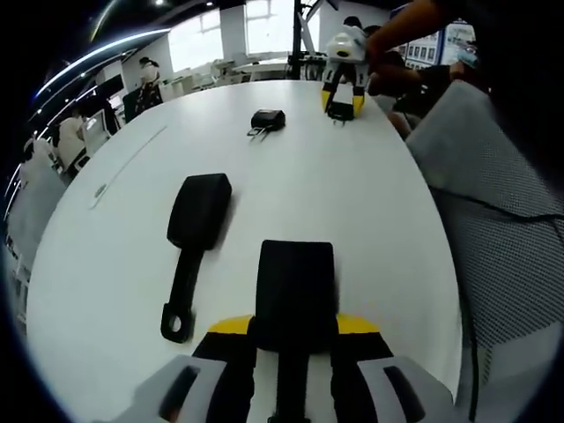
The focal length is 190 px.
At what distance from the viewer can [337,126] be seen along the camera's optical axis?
0.29m

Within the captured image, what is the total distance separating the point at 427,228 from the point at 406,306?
0.09m

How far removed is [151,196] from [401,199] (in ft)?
1.04

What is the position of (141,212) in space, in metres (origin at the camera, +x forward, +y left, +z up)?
(0.183, 0.190, 0.016)

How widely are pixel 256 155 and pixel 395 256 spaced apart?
0.669 ft

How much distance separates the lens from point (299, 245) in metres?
0.11

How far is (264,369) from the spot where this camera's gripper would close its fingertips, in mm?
48

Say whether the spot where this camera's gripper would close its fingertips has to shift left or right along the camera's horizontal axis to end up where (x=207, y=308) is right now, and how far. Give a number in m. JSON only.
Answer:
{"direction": "left", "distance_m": 0.067}

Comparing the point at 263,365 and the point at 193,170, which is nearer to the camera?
the point at 263,365

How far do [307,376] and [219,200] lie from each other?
6.35 inches

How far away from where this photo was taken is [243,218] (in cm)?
17.3

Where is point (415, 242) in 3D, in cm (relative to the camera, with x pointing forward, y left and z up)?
(15.4, -12.4, -1.7)

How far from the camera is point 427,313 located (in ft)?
0.37

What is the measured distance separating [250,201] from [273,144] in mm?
115

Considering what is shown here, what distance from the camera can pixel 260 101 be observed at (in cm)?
39.0

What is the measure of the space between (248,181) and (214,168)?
6.0 centimetres

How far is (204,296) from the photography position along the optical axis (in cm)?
13.0

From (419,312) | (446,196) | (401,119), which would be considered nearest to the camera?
(419,312)

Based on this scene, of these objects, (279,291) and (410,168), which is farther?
(410,168)

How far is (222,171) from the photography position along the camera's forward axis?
0.713 ft

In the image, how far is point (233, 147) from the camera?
25.1cm

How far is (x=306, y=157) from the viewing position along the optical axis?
0.23 metres

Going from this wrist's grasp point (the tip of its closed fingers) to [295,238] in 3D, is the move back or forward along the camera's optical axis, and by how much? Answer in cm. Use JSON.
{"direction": "forward", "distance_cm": 4.4}

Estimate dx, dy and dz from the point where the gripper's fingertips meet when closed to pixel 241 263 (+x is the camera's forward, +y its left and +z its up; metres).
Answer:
(0.032, 0.043, 0.028)

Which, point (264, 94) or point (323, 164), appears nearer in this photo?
point (323, 164)

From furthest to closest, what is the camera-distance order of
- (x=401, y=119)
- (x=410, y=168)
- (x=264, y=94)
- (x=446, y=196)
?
(x=401, y=119), (x=264, y=94), (x=410, y=168), (x=446, y=196)

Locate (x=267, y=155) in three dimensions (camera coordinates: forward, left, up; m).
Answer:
(0.234, 0.030, 0.093)
